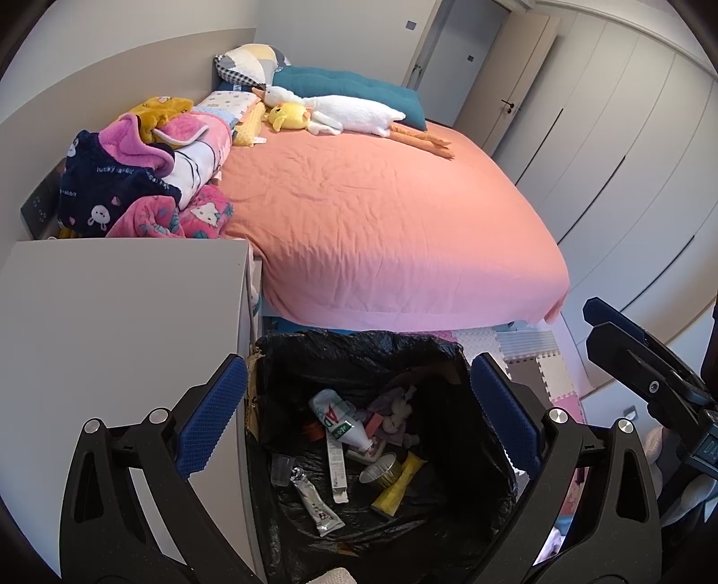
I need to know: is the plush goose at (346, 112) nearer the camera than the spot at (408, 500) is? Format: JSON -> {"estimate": false}
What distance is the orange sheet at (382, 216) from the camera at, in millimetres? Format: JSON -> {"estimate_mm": 906}
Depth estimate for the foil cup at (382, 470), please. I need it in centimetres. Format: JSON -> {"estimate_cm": 41.2}
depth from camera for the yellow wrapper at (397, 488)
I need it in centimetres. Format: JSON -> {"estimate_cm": 40.9}
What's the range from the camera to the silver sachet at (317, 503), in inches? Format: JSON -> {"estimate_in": 14.7}
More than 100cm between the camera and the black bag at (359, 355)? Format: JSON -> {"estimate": false}
